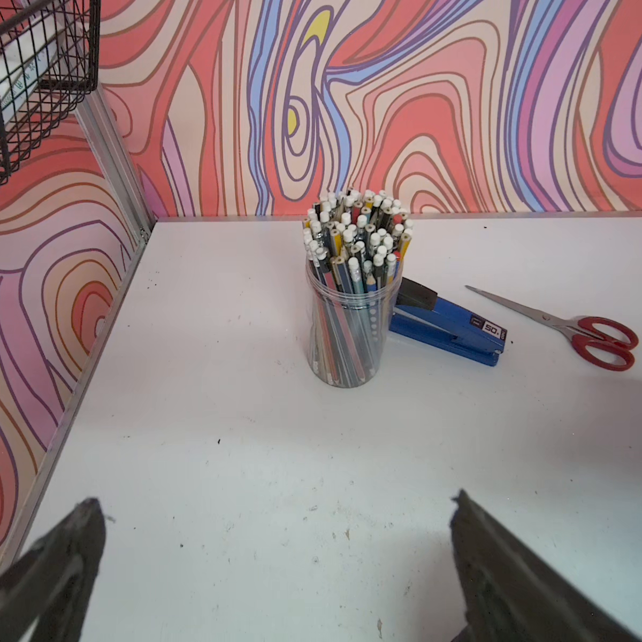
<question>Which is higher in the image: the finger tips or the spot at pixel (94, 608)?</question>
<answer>The finger tips.</answer>
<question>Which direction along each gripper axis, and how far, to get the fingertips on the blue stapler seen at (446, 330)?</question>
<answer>0.196 m to the right / 0.109 m down / 0.292 m forward.</answer>
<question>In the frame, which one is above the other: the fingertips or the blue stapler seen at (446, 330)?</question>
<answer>The blue stapler seen at (446, 330).</answer>
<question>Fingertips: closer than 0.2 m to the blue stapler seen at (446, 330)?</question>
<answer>No.</answer>
